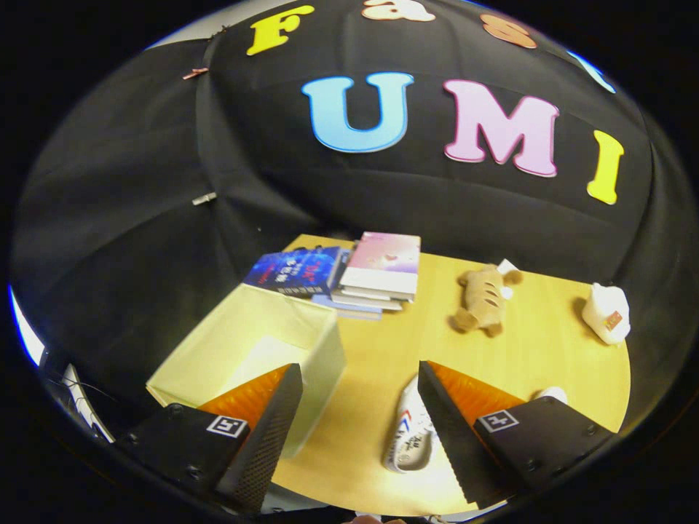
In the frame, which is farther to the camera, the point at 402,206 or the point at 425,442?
the point at 402,206

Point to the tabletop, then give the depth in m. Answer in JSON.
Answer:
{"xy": [544, 349], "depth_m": 0.355}

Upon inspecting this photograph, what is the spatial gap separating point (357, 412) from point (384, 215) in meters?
0.653

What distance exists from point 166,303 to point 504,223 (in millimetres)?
1270

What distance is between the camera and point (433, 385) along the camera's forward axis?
104mm

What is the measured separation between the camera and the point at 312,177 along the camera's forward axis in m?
0.773

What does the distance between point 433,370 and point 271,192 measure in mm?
925

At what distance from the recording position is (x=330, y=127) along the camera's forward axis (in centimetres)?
63.2

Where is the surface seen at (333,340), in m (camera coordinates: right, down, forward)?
(-0.025, 0.130, 0.330)

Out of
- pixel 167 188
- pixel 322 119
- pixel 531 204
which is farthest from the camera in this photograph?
pixel 167 188

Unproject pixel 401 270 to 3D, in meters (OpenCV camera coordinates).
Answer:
(0.114, 0.021, 0.515)

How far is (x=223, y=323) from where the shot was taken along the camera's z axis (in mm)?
367

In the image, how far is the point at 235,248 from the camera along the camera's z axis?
3.316 feet

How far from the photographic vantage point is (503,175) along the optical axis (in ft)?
1.778

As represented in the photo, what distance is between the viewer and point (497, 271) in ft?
1.702

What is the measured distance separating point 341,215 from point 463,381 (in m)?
0.779

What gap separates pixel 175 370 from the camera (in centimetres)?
25.7

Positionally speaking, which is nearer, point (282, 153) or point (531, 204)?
point (531, 204)
